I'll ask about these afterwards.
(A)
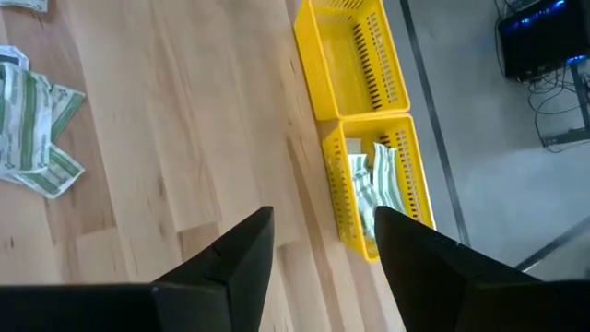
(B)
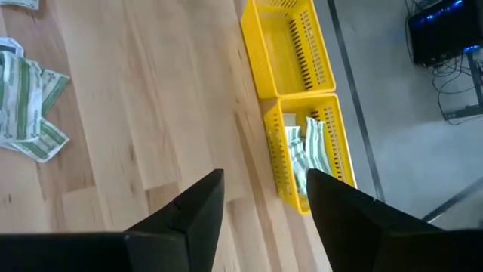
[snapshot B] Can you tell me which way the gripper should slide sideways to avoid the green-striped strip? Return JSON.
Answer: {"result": "right"}
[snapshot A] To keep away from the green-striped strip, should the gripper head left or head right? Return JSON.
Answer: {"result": "right"}
